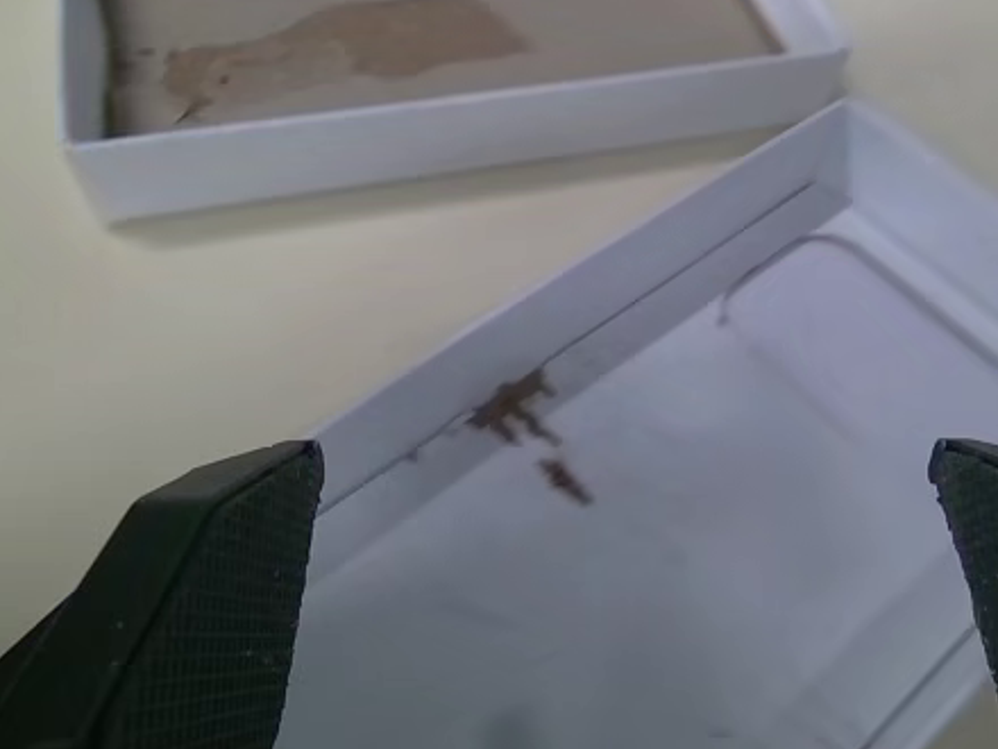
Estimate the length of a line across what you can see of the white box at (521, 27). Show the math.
Actual size ≈ 20.7 cm
Edges: (61, 59), (824, 7)
Apparent size = sqrt((824 - 61)^2 + (59 - 7)^2) = 765 px
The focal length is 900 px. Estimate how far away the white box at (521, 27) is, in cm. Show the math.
Depth = focal length * actual size / apparent size = 900 * 20.7 / 765 = 24.4 cm
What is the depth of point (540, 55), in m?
0.267
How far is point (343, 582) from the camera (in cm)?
17.2
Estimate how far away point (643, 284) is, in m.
0.216
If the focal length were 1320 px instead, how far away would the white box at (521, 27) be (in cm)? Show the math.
Depth = focal length * actual size / apparent size = 1320 * 20.7 / 765 = 35.7 cm
